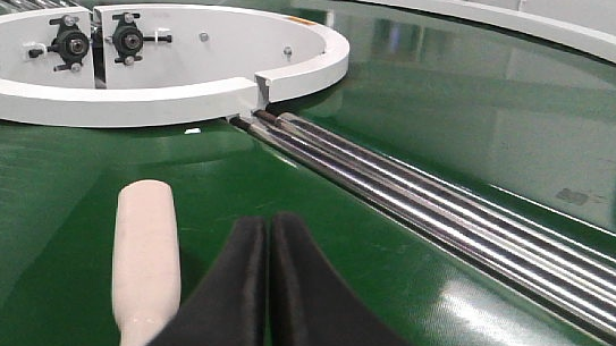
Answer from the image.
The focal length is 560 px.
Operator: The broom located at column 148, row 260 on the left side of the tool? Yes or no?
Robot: Yes.
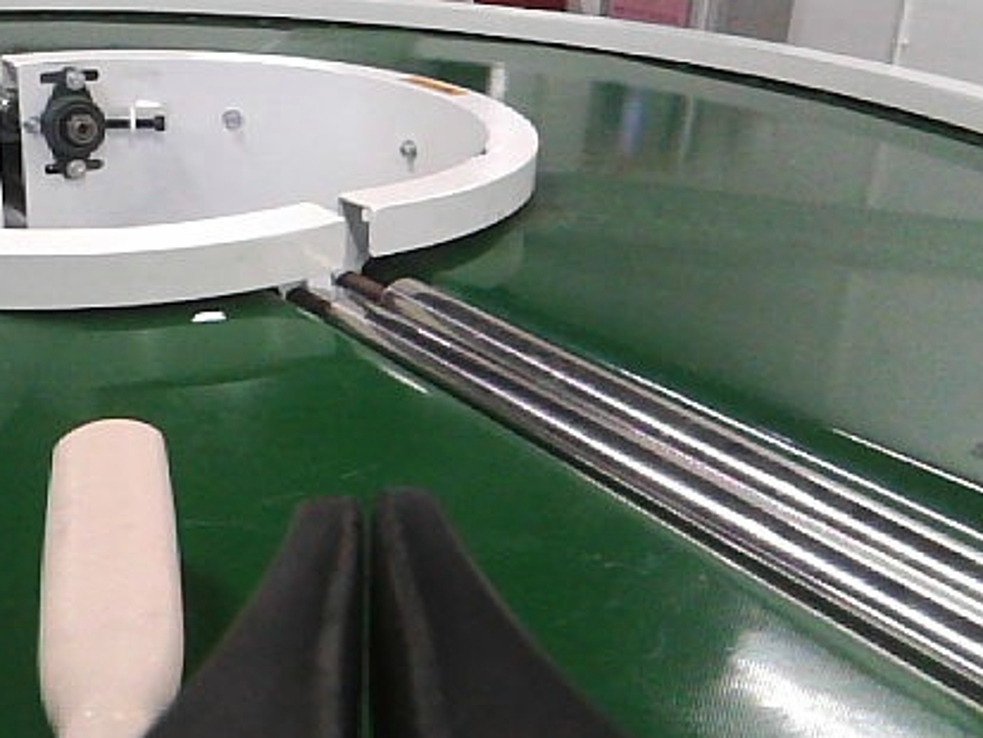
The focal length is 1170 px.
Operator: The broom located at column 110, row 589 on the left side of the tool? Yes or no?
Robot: Yes.
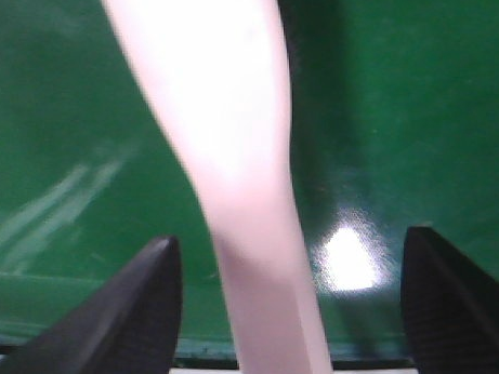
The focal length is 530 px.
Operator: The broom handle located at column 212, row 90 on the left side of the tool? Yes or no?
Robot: Yes.
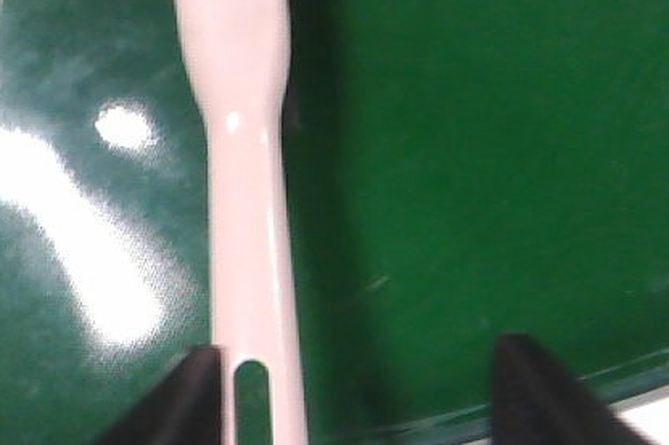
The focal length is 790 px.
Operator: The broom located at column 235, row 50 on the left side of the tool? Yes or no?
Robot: Yes.
